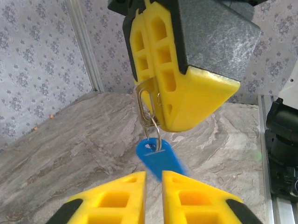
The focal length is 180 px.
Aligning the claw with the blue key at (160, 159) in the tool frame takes 0.004 metres to the right and 0.001 metres up.
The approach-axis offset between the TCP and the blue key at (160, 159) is 0.016 metres.
